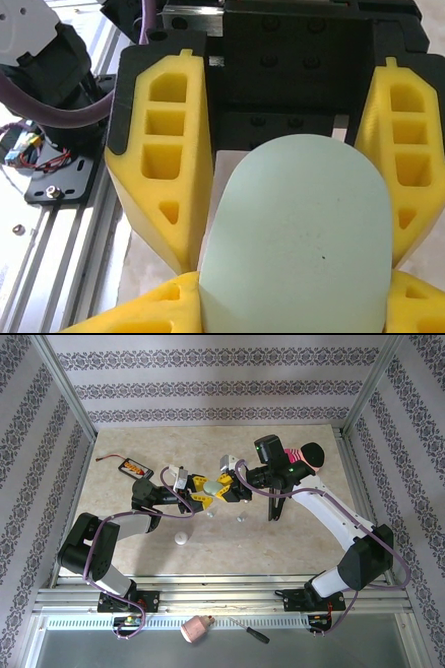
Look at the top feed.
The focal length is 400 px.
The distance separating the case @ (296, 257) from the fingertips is 17 millimeters.
